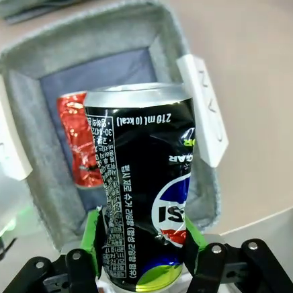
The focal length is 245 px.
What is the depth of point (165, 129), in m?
0.10
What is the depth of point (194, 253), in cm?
11.4
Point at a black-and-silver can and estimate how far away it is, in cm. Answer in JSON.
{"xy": [142, 202], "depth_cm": 10.8}
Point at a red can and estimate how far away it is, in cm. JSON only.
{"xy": [78, 141], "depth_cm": 30.1}
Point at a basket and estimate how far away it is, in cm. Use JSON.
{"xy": [42, 128], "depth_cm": 33.0}
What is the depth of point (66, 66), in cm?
31.5
